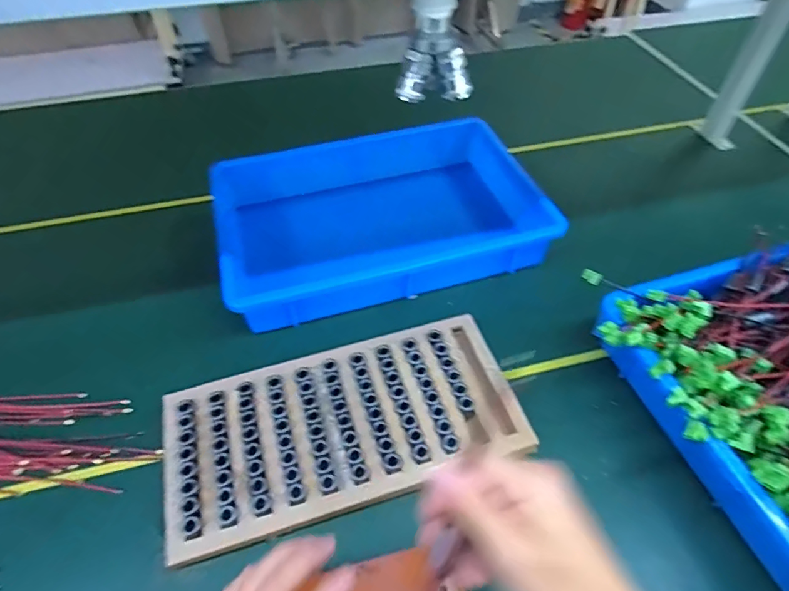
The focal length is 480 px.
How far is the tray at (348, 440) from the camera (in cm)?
50.9
